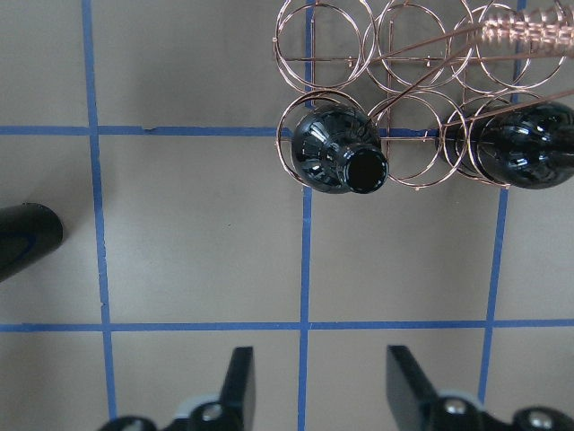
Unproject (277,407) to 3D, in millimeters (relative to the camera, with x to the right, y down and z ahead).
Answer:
(-14, 245, 536)

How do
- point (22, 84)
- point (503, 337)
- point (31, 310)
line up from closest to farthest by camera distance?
point (22, 84) < point (31, 310) < point (503, 337)

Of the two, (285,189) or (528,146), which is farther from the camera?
(285,189)

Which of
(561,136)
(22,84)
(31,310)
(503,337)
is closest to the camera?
(561,136)

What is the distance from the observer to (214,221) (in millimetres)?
487

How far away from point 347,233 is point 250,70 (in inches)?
8.51

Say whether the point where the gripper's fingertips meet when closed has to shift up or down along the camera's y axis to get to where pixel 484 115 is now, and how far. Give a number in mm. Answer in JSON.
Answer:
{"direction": "up", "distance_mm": 138}

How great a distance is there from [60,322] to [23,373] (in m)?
0.086

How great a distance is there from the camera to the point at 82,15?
439mm

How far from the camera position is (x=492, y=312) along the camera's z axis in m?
0.524

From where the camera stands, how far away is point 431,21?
450 millimetres

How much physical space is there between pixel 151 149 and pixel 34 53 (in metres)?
0.156

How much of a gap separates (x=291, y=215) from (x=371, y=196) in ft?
0.320

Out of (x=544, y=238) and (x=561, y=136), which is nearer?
(x=561, y=136)

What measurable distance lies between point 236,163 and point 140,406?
33.2cm

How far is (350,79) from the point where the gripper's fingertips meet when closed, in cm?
26.5

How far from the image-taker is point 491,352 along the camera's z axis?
1.757ft

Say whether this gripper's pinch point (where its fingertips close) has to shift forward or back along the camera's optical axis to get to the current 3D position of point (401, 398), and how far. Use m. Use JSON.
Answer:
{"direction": "back", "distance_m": 0.025}

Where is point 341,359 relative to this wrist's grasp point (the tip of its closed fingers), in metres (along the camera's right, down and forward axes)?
(0.055, 0.123, 0.368)

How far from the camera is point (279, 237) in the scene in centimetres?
49.4

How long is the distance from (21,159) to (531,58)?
58.1 cm

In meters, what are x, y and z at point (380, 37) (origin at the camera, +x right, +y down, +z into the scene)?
(0.100, -0.195, 0.451)

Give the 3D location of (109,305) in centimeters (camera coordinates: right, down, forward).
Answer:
(-21.5, 10.7, 50.2)

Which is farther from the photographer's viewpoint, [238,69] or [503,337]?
[503,337]

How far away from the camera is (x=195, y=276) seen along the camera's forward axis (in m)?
0.499

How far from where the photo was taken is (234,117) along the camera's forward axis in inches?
18.35

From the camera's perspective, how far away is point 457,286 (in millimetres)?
516
